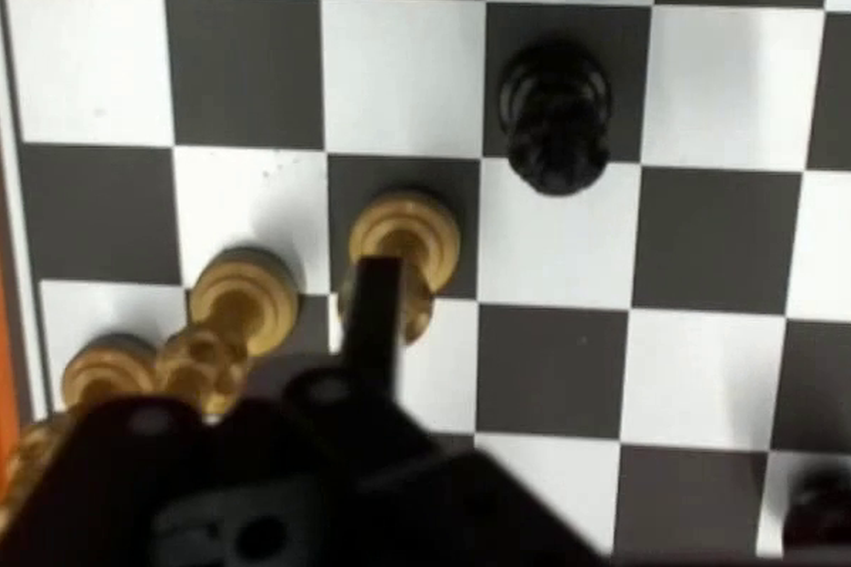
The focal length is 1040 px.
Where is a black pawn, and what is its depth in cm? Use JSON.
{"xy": [556, 88], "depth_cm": 23.3}
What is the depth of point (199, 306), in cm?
27.1
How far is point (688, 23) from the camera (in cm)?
24.9
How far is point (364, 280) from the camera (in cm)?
14.8
